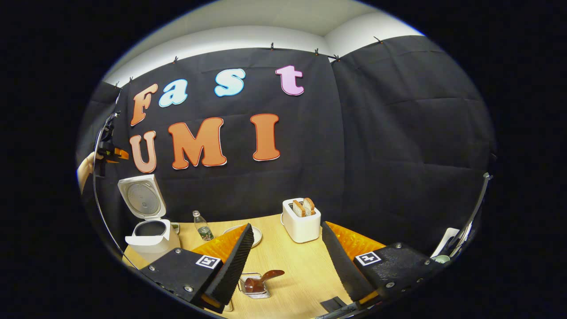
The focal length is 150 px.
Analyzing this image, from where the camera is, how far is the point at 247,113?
0.767 m

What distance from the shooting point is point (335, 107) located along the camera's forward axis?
3.054 feet

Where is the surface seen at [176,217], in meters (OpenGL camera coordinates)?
(-0.758, -0.435, -0.699)

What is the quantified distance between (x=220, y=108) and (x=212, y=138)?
0.205 metres

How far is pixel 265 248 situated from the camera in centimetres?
49.1

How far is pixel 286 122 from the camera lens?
0.844 meters

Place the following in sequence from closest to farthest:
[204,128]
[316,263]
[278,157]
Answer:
[316,263]
[204,128]
[278,157]

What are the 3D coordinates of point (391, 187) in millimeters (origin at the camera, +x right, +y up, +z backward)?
(598, -160, -620)

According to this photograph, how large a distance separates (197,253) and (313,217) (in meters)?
0.485

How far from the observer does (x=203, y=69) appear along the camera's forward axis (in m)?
0.618

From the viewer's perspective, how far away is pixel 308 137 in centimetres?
90.1

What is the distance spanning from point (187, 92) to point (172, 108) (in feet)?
0.490

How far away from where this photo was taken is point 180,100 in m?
0.613

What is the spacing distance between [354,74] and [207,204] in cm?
145.1

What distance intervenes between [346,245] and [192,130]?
880mm

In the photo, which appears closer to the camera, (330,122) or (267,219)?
(267,219)

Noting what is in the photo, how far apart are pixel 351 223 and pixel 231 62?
1536mm

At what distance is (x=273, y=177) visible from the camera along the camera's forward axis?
87.4cm

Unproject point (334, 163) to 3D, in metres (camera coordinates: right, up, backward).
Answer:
(0.355, -0.010, -0.971)

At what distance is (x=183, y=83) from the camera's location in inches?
23.36

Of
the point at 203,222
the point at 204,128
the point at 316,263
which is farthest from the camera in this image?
the point at 204,128

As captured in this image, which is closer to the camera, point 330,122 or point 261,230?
point 261,230

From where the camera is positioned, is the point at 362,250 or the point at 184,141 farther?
the point at 184,141
